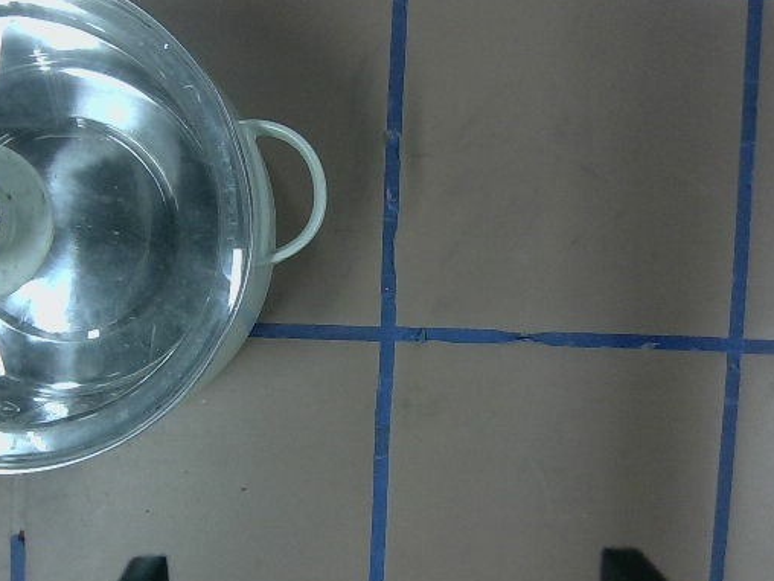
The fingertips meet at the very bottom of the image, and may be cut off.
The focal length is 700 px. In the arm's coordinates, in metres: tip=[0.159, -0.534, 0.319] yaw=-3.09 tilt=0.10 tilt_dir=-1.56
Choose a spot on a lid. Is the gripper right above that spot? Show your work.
Lid: pixel (44, 203)
Spot straight below the gripper: (346, 400)
Offset right in the picture ≈ -0.135 m
Offset up in the picture ≈ 0.108 m
Picture right, in the arm's axes = (cos(yaw), sin(yaw)) = (cos(-3.09), sin(-3.09)) = (-0.999, -0.052)
Picture up, in the arm's axes = (-sin(yaw), cos(yaw)) = (0.052, -0.999)
Move = offset right × picture right + offset up × picture up = -0.135 × (-0.999, -0.052) + 0.108 × (0.052, -0.999) = (0.140, -0.101) m
Goal = tip + move = (0.159, -0.534) + (0.140, -0.101) = (0.299, -0.635) m
Distance to move = √(0.140² + (-0.101)²) = 0.173 m
Lined up (within 0.02 m)? 0.173 ≥ 0.02, so no
